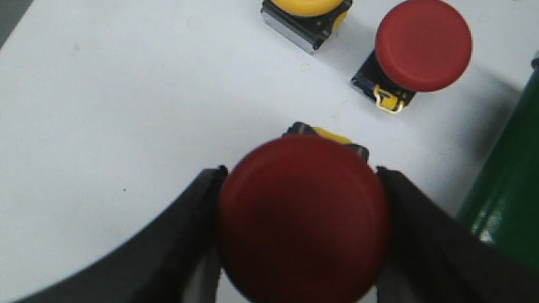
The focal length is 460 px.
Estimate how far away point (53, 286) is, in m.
0.068
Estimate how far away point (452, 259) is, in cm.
7.7
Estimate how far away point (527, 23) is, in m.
0.262
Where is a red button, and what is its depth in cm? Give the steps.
Location: (424, 43)
Edge pixels: (375, 44), (472, 44)
Apparent size = 472 - 375 = 97 px
Physical size ~ 3.8 cm
Distance from the camera = focal length * physical size / apparent size = 460 * 3.8 / 97 = 18.0 cm
